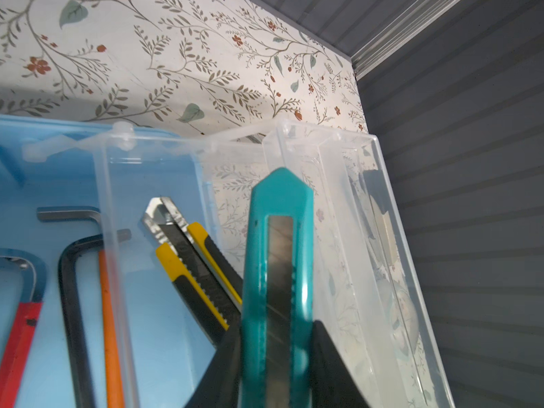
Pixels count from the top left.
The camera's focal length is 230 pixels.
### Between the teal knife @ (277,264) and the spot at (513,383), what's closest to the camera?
The teal knife @ (277,264).

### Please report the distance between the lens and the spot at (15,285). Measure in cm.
~14.5 cm.

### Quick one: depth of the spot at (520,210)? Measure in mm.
~367 mm.

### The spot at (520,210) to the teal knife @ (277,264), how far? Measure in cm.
~49.3 cm.

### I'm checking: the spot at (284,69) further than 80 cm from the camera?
No.

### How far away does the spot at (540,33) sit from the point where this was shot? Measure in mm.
~347 mm.

